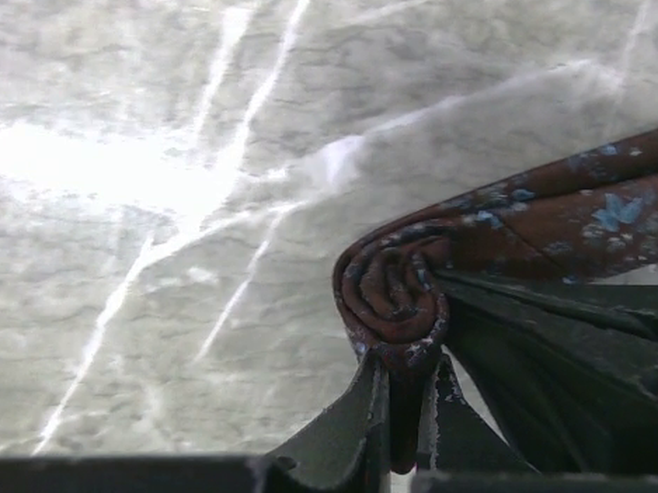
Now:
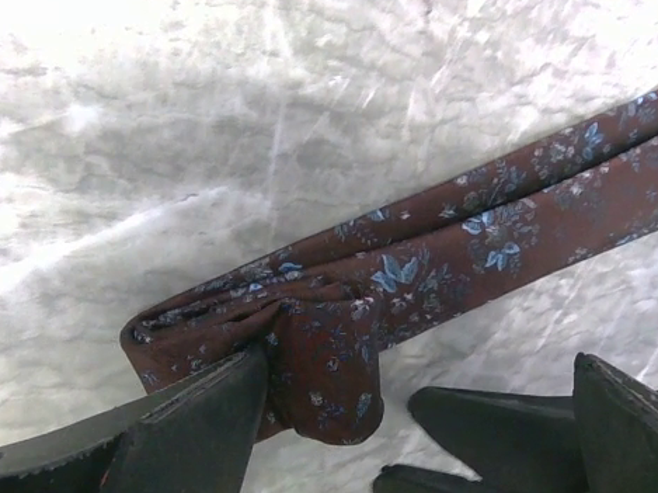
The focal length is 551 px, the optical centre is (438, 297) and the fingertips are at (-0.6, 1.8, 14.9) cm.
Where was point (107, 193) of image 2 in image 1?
[499, 54]
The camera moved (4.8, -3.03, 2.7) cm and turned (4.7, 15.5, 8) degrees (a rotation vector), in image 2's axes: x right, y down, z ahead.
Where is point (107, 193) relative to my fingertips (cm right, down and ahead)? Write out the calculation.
Same point in image 1: (499, 54)
Lens distortion: small
With the camera's turn undone = (499, 54) rotated by (-4.7, -15.5, -8) degrees = (319, 108)
Parallax in x = 319 - 107 = 212 px
Pixels from centre = 319 - 438 = -119 px
Depth = (focal length * move right - pixels from centre * move ahead) / parallax = (551 * 4.8 - (-119) * 2.7) / 212 = (2644.8 - (-321.3)) / 212 = 2966.1 / 212 = 14.0 cm
Right of the camera = (x - centre x) * depth / focal length = (107 - 438) * 14.0 / 551 = -8.4 cm
Down from the camera = (y - centre y) * depth / focal length = (193 - 297) * 14.0 / 551 = -2.6 cm
From the fingertips = (right, down, depth) - fingertips = (-8.4, -2.6, 14.0) - (-0.6, 1.8, 14.9) = (-7.8, -4.4, -0.9) cm
Would closing now pinch that exact spot? no
